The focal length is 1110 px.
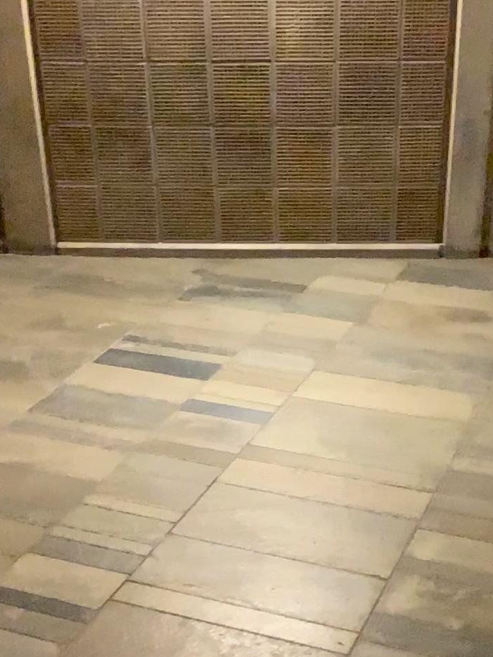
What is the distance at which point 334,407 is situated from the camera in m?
3.49

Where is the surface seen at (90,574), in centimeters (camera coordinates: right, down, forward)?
(-38, 60, 269)

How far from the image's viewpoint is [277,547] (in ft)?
9.10

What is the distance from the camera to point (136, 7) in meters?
4.52

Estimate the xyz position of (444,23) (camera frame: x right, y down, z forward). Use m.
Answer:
(0.78, -1.20, 4.44)

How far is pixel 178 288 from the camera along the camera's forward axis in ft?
14.8

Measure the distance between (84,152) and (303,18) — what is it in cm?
108

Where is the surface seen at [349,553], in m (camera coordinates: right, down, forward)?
(0.26, 0.57, 2.74)

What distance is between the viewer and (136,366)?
3.84m

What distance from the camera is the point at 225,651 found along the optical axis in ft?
7.89

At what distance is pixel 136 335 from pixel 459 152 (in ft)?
5.18

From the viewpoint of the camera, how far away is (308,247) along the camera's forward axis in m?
4.82

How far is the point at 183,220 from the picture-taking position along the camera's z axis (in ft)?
16.0

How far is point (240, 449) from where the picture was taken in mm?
3258
